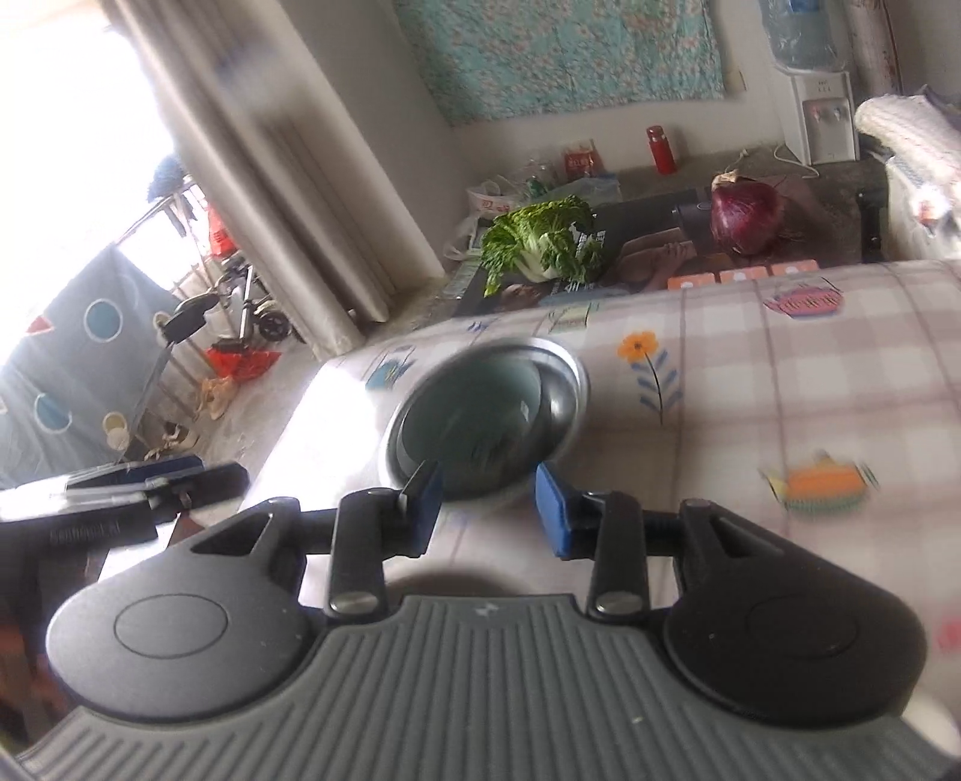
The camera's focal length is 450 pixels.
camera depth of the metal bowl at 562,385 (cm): 31
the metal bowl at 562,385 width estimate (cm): 16
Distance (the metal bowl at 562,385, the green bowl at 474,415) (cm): 7
